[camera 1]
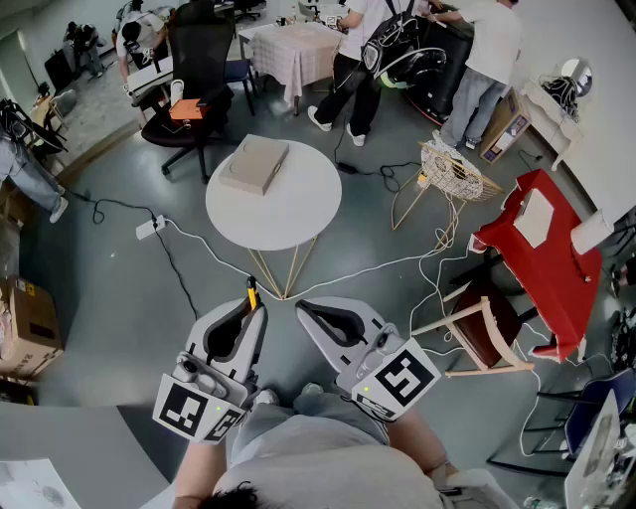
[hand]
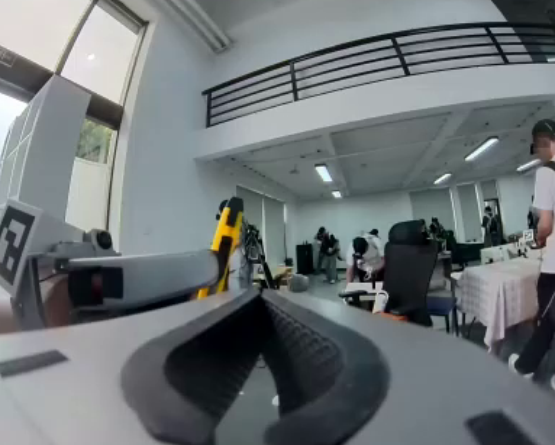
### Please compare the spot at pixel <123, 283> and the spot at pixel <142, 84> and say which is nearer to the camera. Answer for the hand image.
The spot at pixel <123, 283>.

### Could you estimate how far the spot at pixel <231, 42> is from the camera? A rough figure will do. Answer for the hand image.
~3.2 m.

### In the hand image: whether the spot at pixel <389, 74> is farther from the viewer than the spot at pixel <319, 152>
No.

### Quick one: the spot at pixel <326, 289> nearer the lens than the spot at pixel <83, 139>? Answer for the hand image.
No.

